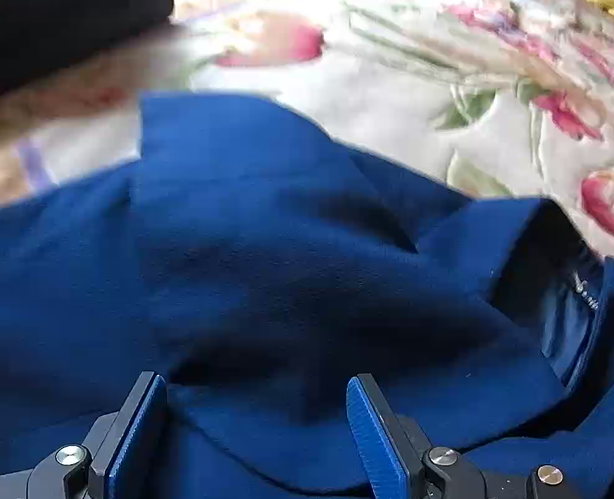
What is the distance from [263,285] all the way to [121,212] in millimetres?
59

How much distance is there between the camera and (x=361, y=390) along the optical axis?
95 mm

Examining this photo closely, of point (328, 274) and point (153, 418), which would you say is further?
point (328, 274)

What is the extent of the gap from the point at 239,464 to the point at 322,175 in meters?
0.10

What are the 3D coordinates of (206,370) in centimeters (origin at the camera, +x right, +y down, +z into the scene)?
(-2.8, 3.5, 10.4)

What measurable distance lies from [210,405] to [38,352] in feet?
0.18

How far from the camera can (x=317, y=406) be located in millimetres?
106

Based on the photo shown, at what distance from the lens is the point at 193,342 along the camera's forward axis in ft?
0.34

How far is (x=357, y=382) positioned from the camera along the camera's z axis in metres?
0.10

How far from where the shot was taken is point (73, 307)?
0.10 meters

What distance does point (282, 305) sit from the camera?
111 millimetres

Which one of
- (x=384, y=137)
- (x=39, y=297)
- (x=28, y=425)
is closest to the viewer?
(x=28, y=425)

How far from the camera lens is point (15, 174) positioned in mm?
172

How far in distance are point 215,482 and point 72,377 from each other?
5.2 cm

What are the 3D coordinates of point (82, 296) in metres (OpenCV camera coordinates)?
(-0.071, 0.014, 0.107)

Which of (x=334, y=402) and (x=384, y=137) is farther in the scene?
(x=384, y=137)

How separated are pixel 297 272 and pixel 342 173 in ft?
0.16

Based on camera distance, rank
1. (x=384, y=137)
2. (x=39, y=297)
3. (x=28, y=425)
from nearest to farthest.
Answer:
(x=28, y=425) → (x=39, y=297) → (x=384, y=137)

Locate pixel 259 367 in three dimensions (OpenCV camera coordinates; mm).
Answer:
(-13, 34, 106)

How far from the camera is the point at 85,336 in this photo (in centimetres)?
10.1

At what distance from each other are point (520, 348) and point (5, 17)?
365mm

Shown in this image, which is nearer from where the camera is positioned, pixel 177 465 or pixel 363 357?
pixel 177 465

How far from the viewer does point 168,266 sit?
11.4 centimetres
